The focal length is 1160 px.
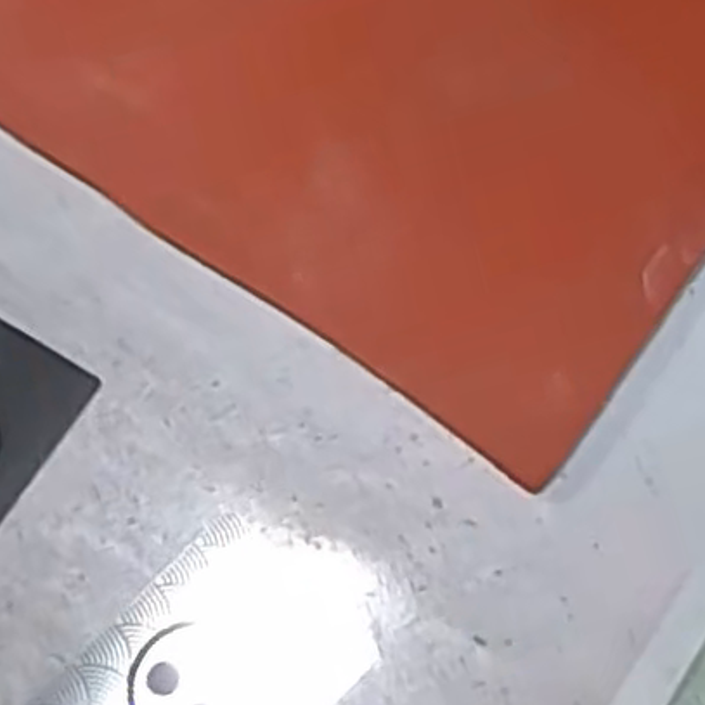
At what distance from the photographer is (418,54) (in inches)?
15.08

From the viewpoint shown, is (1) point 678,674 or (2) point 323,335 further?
(2) point 323,335

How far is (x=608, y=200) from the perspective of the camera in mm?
362

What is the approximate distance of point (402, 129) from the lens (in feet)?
1.229

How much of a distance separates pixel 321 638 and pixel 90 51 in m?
0.210

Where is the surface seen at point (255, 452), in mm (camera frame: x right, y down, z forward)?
(-29, 31, 350)

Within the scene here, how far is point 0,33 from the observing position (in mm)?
405

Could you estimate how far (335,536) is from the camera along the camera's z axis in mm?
337

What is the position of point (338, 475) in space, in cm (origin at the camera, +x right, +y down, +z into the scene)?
(-0.4, 3.7, 34.5)

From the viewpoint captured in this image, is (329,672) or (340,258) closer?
(329,672)

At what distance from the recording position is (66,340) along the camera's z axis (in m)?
0.368

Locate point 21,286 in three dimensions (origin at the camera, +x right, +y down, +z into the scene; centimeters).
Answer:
(-10.5, -2.0, 37.7)

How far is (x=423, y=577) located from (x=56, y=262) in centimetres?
15.6

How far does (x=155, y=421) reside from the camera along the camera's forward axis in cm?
35.6

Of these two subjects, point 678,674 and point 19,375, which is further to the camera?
point 19,375

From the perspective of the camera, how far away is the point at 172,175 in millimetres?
382

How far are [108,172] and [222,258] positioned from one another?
50 millimetres

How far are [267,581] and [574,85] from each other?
0.183 meters

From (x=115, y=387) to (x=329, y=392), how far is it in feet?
0.219

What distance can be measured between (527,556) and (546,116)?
0.139 m

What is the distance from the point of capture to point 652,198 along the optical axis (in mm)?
363
